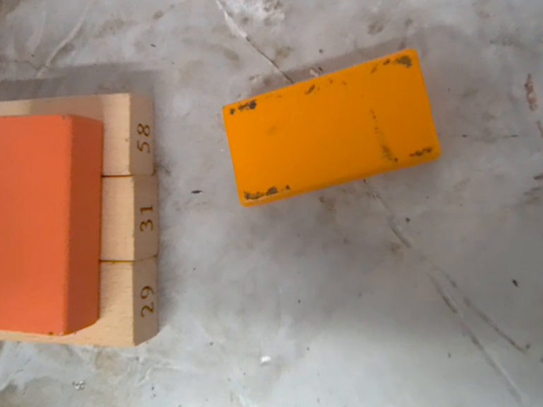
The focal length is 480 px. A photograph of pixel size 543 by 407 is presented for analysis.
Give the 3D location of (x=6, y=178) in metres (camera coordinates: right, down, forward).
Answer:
(-0.079, -0.008, 0.148)

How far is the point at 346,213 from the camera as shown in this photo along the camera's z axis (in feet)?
0.475

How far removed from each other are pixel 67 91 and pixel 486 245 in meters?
0.150

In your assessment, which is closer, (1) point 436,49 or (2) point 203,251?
(1) point 436,49

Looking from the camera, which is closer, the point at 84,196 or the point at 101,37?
the point at 84,196

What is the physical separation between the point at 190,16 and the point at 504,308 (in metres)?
0.129

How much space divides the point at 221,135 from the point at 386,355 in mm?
82

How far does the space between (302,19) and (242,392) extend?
0.112 m

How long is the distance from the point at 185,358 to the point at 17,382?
0.227ft

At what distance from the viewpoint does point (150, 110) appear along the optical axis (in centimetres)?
16.2

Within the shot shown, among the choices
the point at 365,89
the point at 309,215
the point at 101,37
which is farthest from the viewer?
the point at 101,37

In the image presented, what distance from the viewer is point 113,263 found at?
6.05 inches

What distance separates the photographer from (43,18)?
0.178m

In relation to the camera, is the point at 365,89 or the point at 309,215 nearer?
the point at 365,89

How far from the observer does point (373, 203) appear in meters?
0.142

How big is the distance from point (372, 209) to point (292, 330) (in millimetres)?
43

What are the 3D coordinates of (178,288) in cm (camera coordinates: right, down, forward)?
(-3.0, 2.6, 16.3)

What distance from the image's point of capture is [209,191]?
15.9 centimetres

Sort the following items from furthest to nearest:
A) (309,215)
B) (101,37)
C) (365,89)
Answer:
(101,37)
(309,215)
(365,89)

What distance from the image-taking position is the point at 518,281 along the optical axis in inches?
5.12

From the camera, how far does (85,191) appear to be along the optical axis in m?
0.147

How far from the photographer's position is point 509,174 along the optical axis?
0.427ft

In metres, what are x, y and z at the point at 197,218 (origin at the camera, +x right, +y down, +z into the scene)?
(-0.024, 0.004, 0.160)
